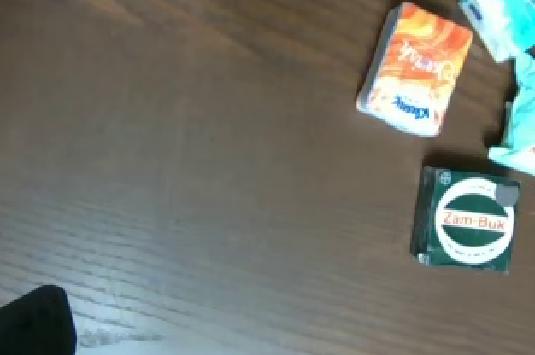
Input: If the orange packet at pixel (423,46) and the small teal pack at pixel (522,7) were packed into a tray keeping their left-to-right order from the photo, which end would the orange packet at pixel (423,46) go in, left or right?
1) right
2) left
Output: 2
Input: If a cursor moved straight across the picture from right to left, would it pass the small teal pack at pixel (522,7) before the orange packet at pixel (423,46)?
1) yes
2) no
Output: 1
